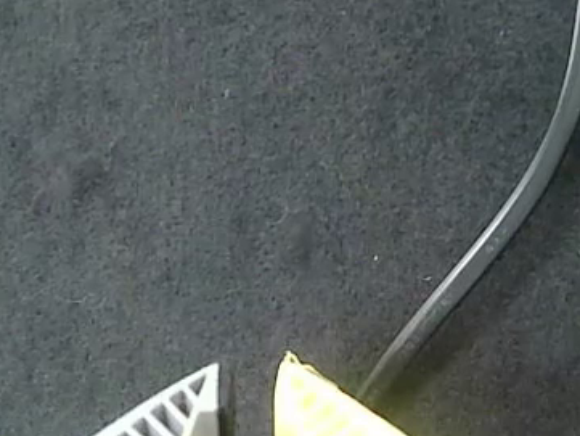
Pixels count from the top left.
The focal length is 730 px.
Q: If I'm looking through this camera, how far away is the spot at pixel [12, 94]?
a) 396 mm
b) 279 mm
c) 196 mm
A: c
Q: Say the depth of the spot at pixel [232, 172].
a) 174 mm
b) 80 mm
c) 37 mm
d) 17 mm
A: a
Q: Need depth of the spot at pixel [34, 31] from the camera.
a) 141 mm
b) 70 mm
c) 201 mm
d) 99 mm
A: c
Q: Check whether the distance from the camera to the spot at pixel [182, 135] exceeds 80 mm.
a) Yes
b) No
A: a
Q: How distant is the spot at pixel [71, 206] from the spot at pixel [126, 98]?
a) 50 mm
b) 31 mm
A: b
